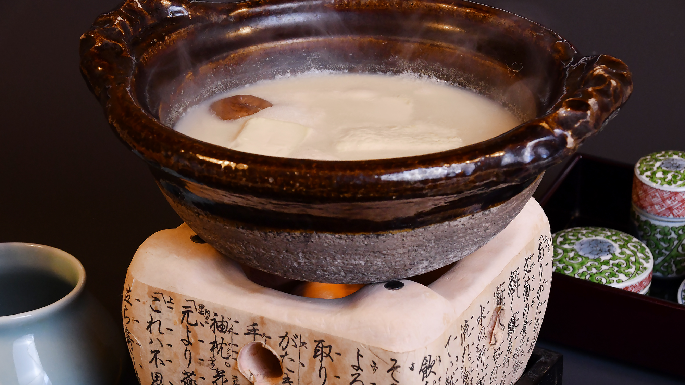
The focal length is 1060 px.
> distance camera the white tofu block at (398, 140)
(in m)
Approx. 0.489 m.
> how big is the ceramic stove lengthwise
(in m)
Approx. 0.192 m.
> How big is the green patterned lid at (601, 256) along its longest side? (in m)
Approx. 0.061 m.
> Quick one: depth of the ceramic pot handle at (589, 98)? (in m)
Approx. 0.428 m.
